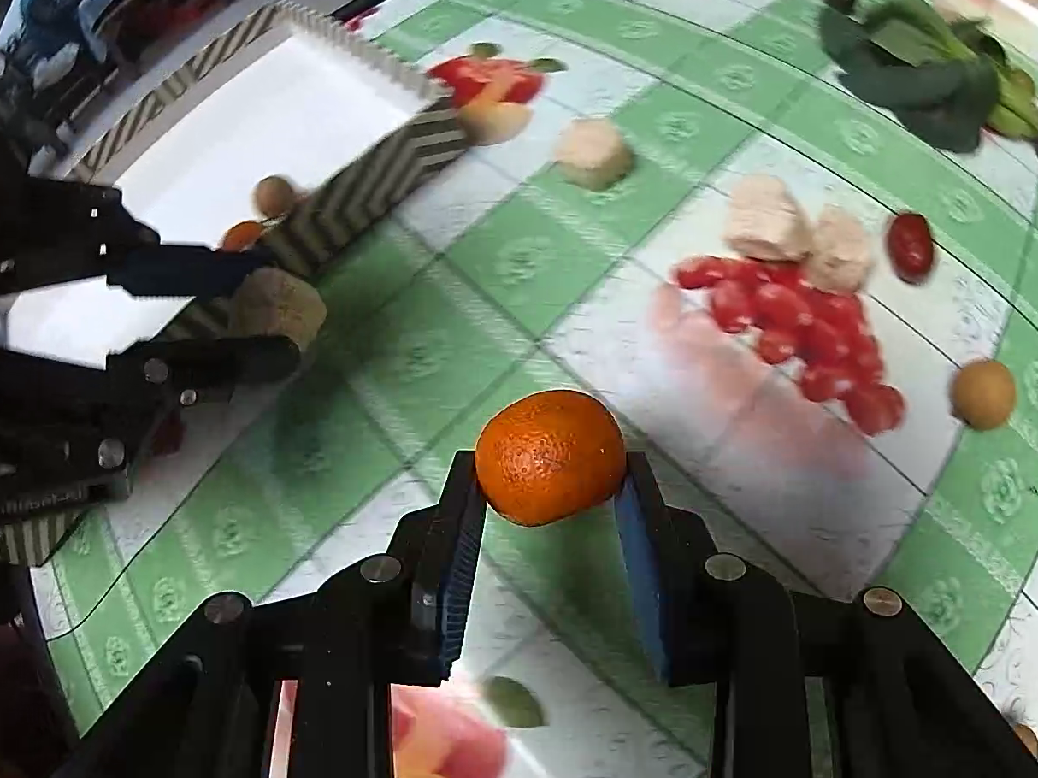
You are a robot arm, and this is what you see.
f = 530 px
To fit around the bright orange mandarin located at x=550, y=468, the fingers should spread 3.2 centimeters.
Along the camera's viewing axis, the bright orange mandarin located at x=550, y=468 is 10.3 centimeters out.
